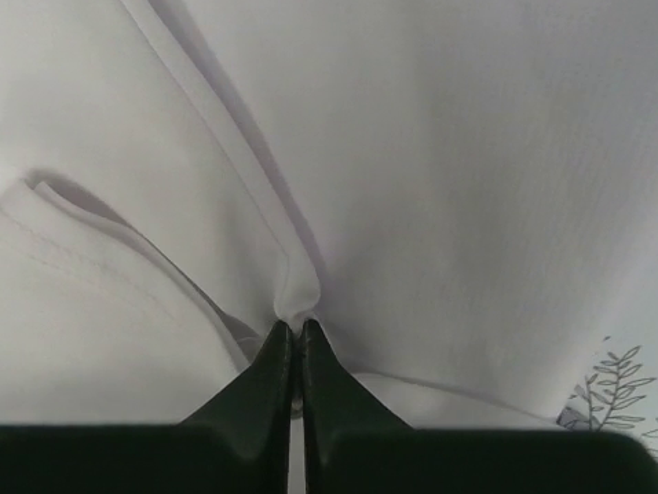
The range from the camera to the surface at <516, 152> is 11 centimeters.
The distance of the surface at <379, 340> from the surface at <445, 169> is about 5 centimeters.
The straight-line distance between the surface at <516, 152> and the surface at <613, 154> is 2 centimeters.
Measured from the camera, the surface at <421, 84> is 11 centimeters away.
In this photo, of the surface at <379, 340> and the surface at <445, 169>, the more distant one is the surface at <379, 340>.
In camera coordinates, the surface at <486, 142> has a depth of 11 centimeters.
